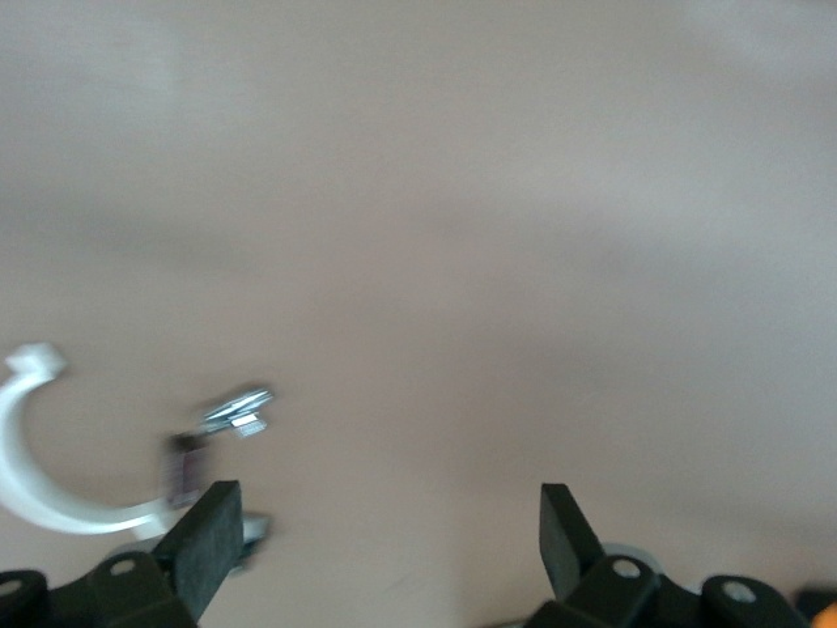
<question>Does reaching the white curved clip mean moving the hand left or right?
(A) left
(B) right</question>
<answer>A</answer>
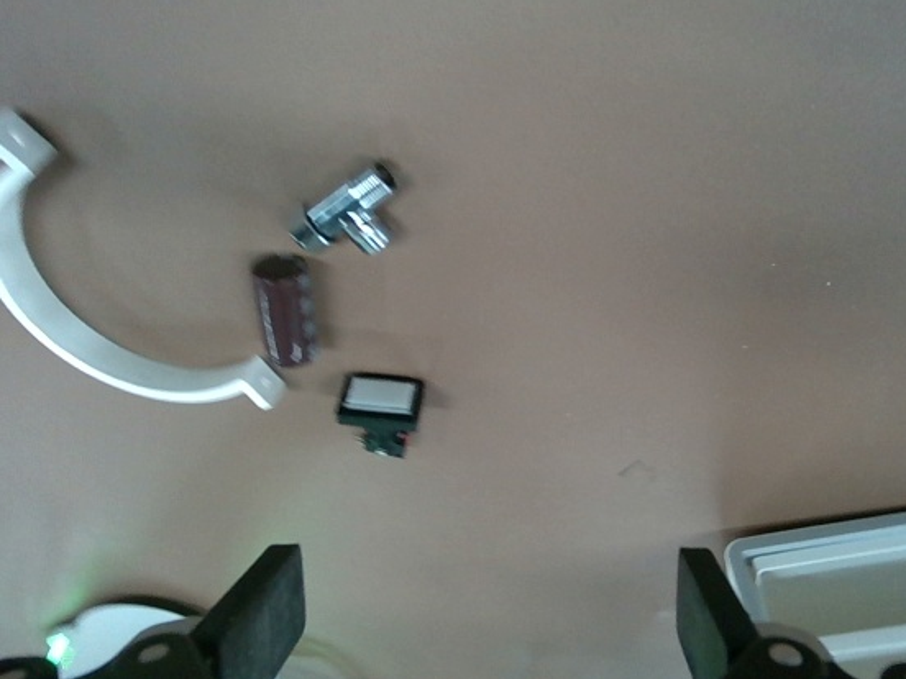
<question>Does reaching the white curved clip mean moving the hand left or right?
(A) right
(B) left</question>
<answer>B</answer>
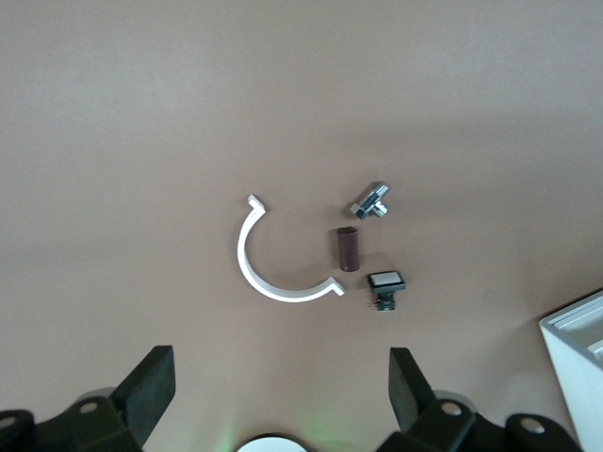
<question>Does reaching the white curved clip mean moving the hand left or right?
(A) left
(B) right</question>
<answer>A</answer>
